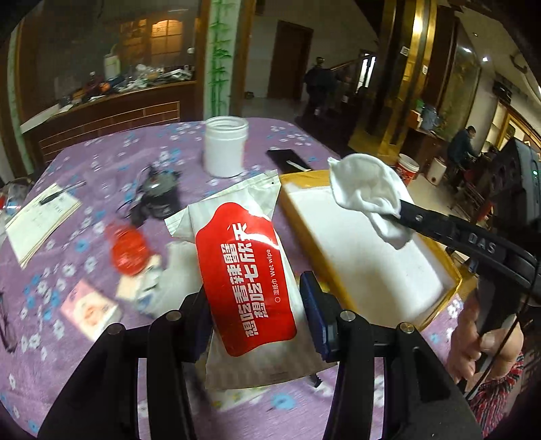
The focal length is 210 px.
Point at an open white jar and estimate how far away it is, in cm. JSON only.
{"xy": [226, 146], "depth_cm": 35.9}
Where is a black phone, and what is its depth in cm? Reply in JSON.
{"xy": [287, 159], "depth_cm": 48.2}
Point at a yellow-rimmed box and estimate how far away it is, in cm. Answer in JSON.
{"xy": [368, 250], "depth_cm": 30.0}
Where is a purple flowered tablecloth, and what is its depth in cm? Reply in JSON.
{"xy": [85, 162], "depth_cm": 40.1}
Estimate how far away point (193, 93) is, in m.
0.985
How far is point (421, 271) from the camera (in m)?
0.270
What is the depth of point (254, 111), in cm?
329.9
